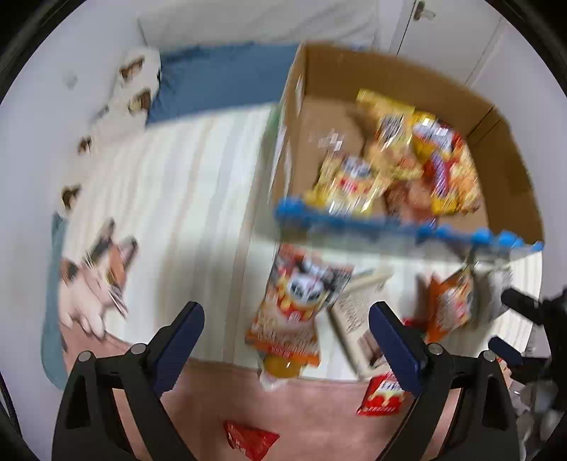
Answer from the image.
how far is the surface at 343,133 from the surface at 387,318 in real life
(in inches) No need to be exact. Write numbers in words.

Ten inches.

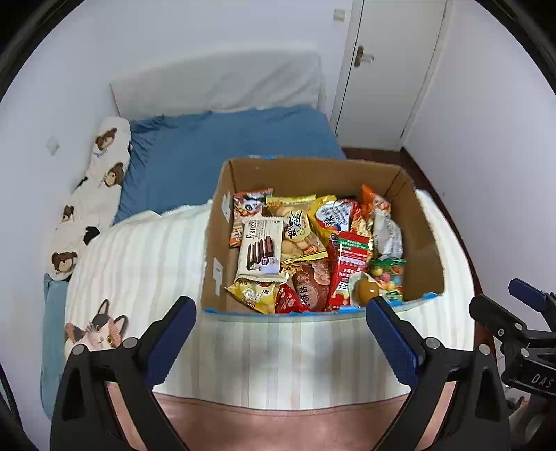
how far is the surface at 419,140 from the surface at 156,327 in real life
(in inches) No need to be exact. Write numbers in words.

Ninety-three inches.

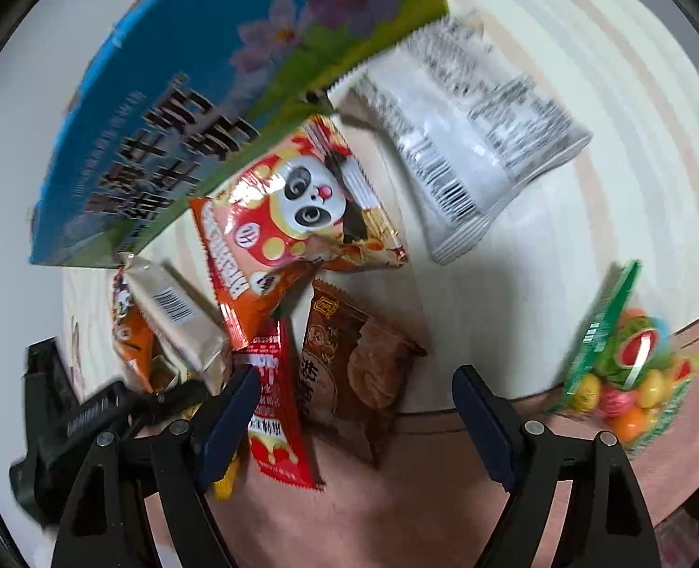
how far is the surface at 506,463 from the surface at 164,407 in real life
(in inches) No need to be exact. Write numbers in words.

Eight inches.

